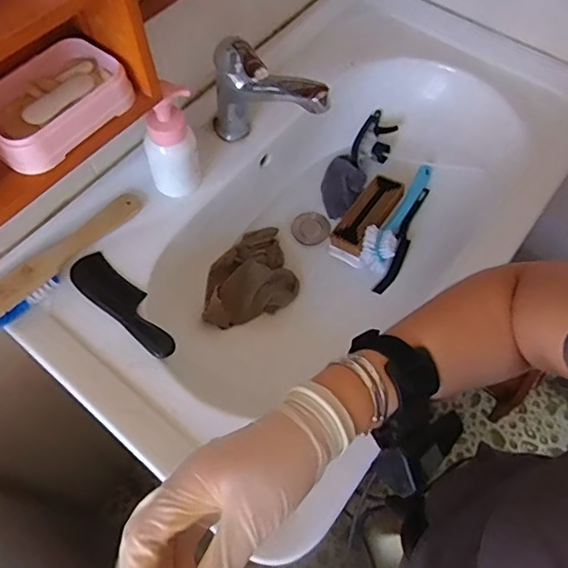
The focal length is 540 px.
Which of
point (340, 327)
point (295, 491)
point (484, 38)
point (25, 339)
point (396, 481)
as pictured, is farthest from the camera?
point (484, 38)

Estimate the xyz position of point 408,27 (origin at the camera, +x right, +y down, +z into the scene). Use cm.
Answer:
(21.4, -44.2, 89.8)

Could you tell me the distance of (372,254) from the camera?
75.8 centimetres

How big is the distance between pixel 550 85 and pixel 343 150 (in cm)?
33.7

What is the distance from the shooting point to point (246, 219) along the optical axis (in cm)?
80.0

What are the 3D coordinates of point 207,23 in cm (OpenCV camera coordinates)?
(-10.2, -34.6, 69.5)

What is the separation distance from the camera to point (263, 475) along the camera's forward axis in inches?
11.85

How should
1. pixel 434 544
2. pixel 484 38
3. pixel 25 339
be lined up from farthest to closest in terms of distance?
pixel 484 38 → pixel 25 339 → pixel 434 544

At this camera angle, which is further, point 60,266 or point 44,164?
point 60,266

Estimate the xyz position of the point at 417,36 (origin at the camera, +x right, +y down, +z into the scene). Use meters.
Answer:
(0.227, -0.421, 0.890)

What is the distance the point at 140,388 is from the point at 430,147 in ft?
1.865

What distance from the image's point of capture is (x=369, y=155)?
0.864 metres

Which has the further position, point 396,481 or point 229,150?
point 229,150

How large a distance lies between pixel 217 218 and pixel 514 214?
1.526 feet

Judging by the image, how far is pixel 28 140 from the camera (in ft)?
1.494

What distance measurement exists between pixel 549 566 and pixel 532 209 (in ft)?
2.233

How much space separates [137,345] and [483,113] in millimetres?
608

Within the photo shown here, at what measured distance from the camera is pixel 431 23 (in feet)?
2.884

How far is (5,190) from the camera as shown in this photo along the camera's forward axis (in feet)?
1.568

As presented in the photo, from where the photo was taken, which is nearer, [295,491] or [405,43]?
[295,491]

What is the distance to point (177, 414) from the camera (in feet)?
1.935

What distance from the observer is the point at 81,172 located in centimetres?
67.7

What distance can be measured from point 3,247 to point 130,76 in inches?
10.88
